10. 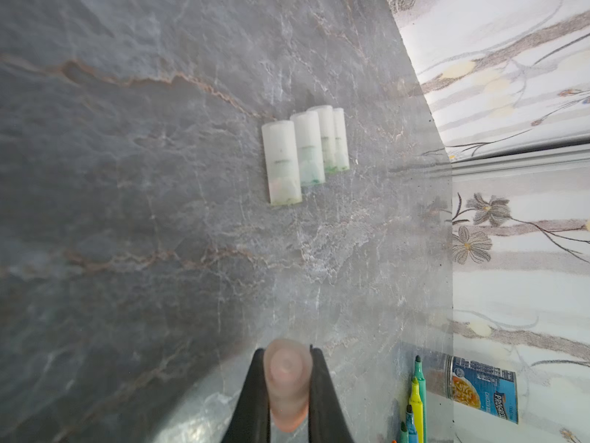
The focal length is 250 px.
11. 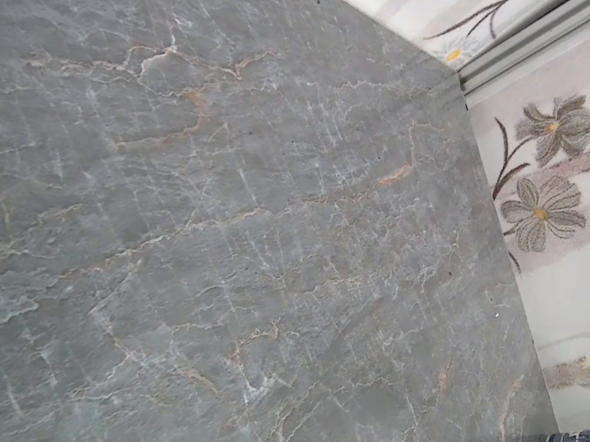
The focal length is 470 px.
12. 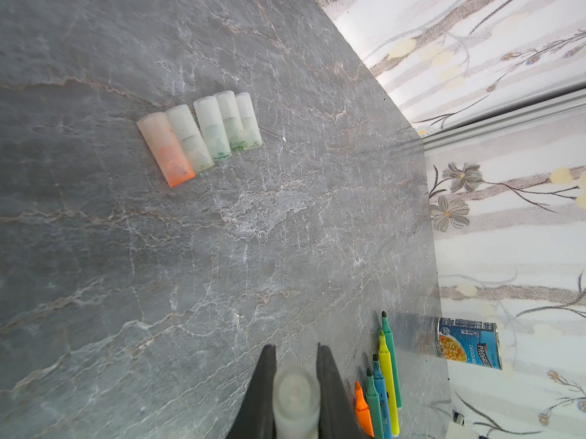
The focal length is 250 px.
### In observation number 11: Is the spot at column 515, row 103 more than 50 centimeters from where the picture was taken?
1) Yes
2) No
1)

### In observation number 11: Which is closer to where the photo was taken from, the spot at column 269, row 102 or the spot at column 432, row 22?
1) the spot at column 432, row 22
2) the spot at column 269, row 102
2)

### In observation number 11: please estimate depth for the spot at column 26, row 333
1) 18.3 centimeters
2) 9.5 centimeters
1)

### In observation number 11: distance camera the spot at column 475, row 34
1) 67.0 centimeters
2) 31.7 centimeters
1)

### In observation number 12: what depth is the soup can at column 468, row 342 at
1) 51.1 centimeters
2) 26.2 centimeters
1)

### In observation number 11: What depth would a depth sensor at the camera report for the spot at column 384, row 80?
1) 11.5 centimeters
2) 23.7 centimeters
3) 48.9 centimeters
3)

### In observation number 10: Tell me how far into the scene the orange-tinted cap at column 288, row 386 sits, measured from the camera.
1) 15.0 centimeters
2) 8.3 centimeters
2)

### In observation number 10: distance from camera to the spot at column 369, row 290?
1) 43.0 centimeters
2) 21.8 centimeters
2)

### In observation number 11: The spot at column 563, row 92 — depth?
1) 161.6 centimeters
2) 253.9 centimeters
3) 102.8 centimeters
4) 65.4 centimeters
4)

